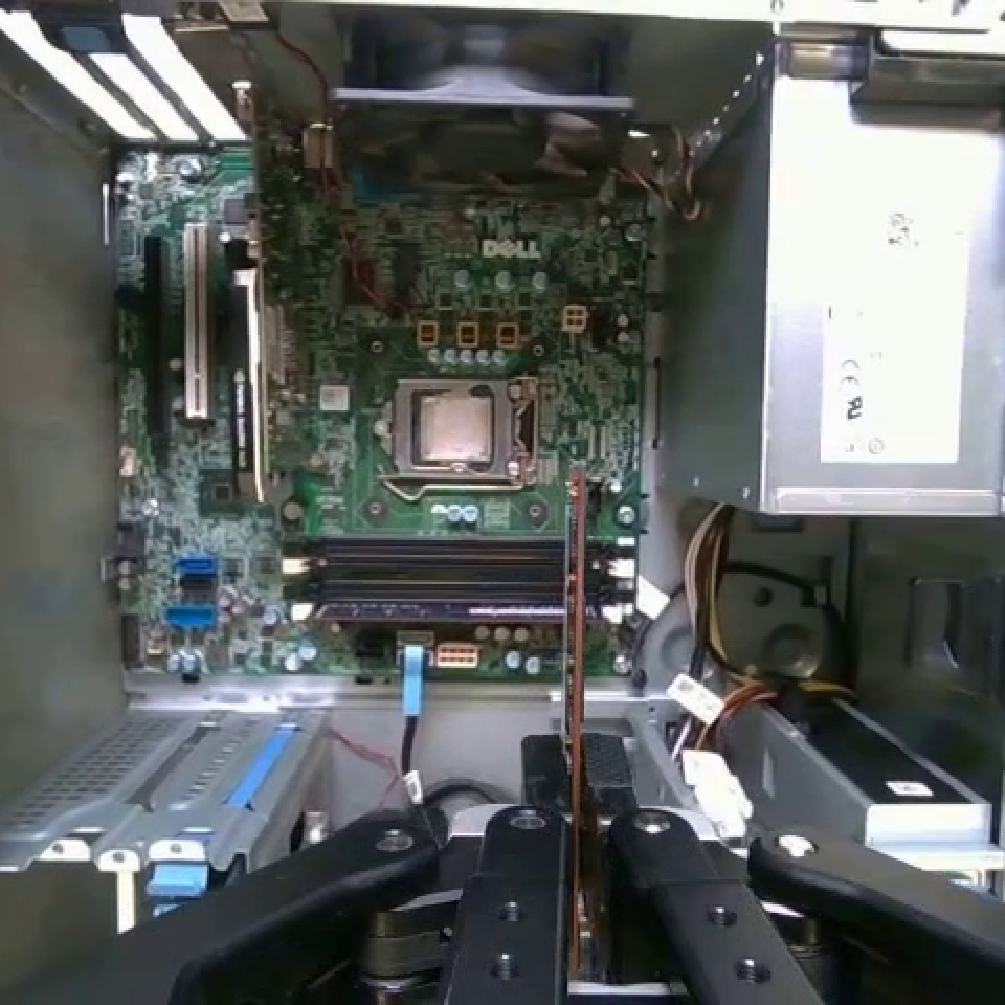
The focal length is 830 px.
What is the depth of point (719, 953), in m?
0.081
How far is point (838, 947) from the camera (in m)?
0.098
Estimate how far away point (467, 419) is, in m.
0.384
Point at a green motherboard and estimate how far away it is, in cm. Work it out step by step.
Location: (430, 354)
Endpoints: (120, 402), (641, 416)
Size in pixels = √((641 − 120)² + (416 − 402)²) = 521 px
Real size ≈ 24.3 cm
Distance from the camera = focal length × real size ÷ size in pixels = 830 × 24.3 ÷ 521 = 38.7 cm
